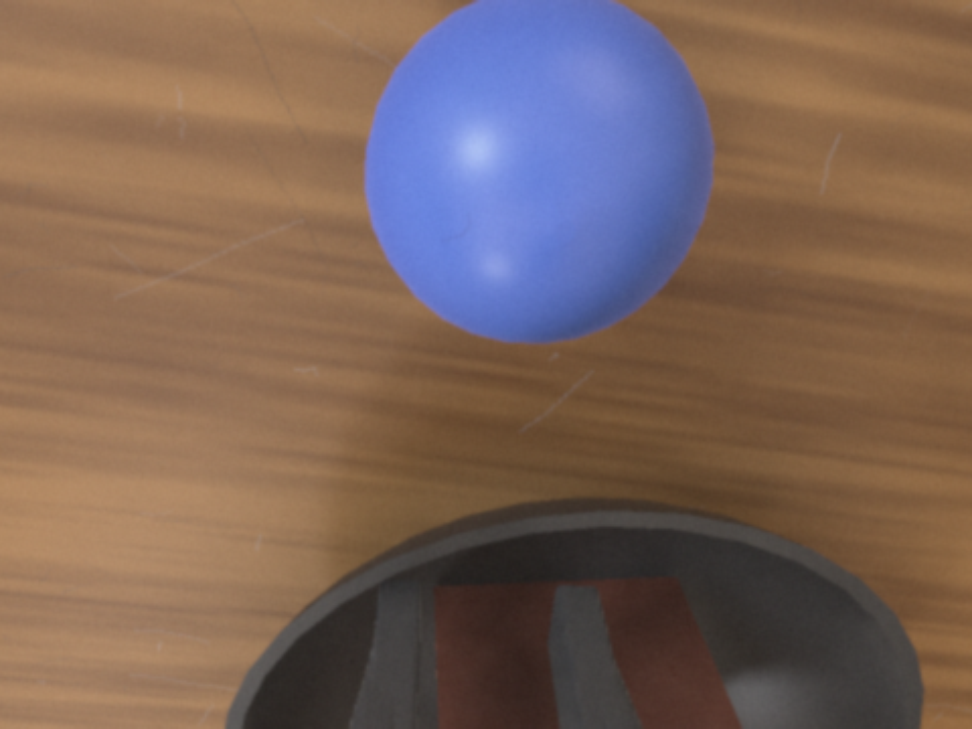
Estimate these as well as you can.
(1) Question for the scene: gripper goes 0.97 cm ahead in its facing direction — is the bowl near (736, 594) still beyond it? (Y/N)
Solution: Y.
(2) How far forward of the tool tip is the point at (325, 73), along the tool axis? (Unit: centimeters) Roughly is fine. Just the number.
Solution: 3
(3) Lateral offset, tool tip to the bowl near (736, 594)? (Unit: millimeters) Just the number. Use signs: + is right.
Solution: 53
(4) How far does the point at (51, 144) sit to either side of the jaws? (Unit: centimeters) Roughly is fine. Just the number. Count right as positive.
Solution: -7
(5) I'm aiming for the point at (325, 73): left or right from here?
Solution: left
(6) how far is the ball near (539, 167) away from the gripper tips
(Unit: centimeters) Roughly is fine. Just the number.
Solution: 8
